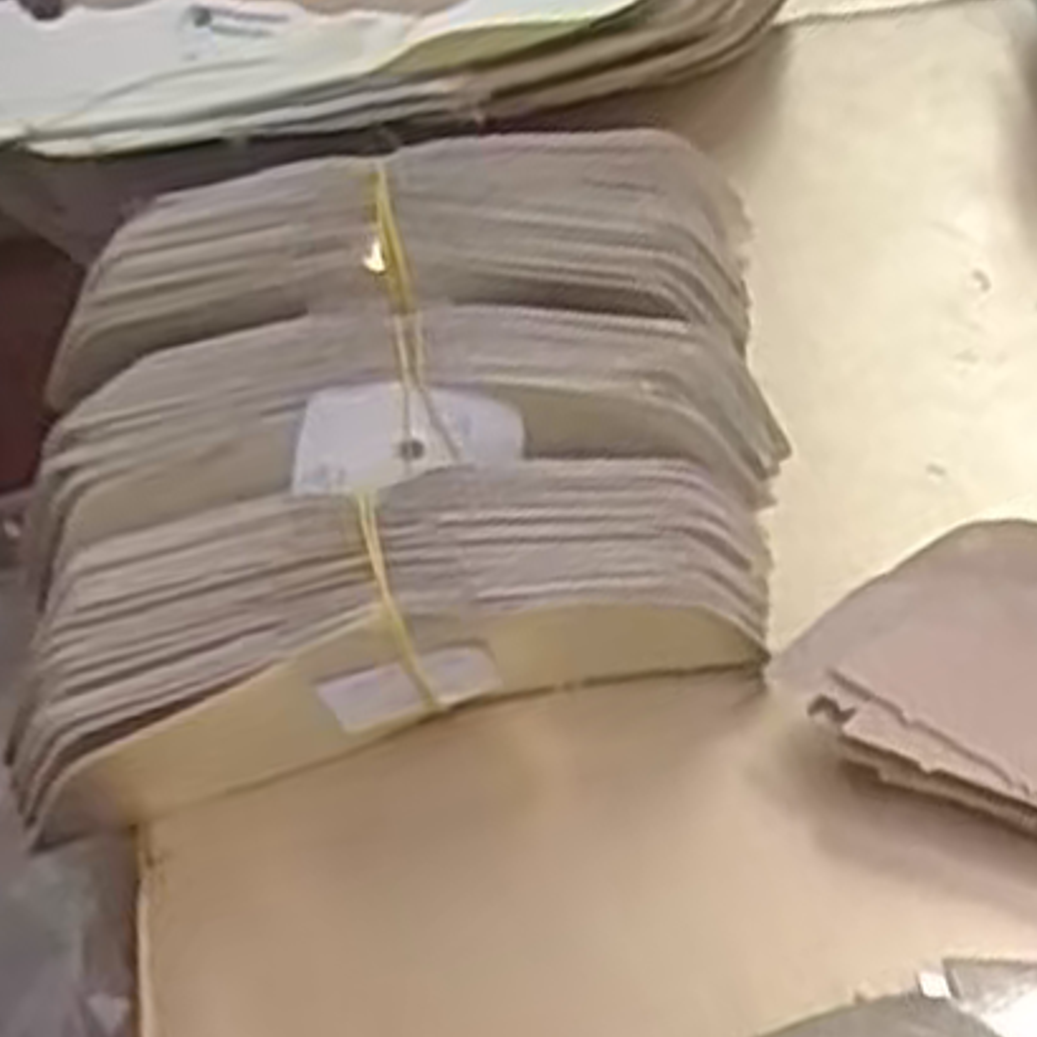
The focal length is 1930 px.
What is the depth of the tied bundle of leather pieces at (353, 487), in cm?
47.7
